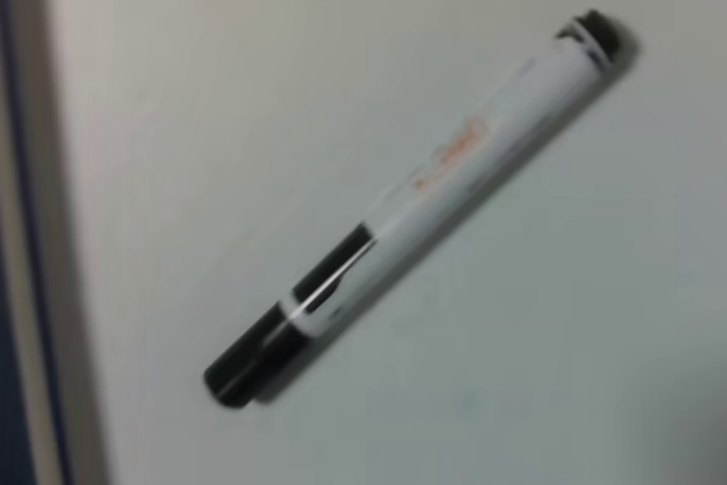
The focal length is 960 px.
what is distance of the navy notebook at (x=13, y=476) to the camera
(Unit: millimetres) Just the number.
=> 268
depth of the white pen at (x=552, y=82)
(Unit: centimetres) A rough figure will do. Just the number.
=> 25
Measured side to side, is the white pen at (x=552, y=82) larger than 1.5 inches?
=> nope
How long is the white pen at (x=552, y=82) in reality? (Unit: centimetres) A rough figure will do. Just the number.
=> 14
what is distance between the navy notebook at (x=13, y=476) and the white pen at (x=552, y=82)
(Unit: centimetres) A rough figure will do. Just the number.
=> 18
